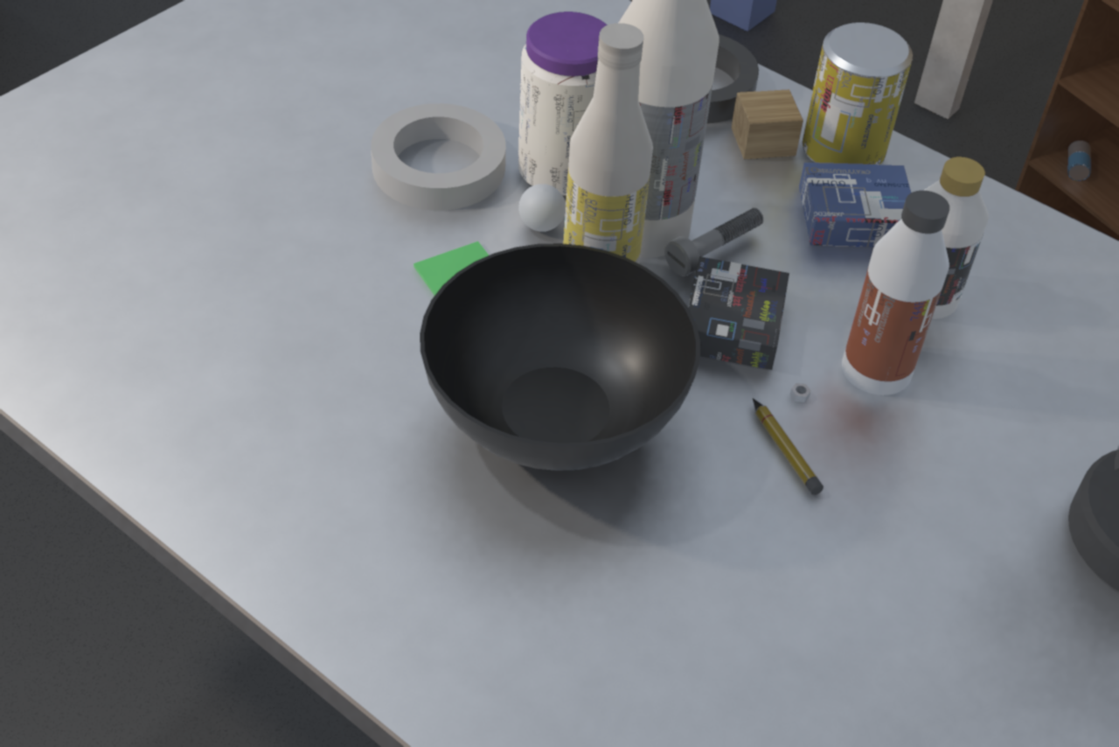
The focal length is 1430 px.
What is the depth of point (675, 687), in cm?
89.2
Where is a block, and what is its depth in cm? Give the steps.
Position in the image: (767, 124)
Opposite edges: (731, 126), (802, 122)
Span in pixels = √((802 − 731)² + (126 − 122)²) = 71 px
True span ≈ 6.3 cm
Depth = focal length × true span / span in pixels = 1430 × 6.3 / 71 = 126.9 cm
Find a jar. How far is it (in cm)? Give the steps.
Position in the image: (555, 93)
Opposite edges: (536, 184), (569, 11)
Span in pixels = √((569 − 536)² + (184 − 11)²) = 176 px
True span ≈ 14.3 cm
Depth = focal length × true span / span in pixels = 1430 × 14.3 / 176 = 116.2 cm
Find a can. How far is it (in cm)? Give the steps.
Position in the image: (856, 94)
Opposite edges: (843, 163), (873, 24)
Span in pixels = √((873 − 843)² + (163 − 24)²) = 142 px
True span ≈ 11.7 cm
Depth = focal length × true span / span in pixels = 1430 × 11.7 / 142 = 117.8 cm
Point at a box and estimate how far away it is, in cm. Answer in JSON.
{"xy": [851, 202], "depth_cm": 117.3}
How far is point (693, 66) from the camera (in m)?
1.026
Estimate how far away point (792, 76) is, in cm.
266.1
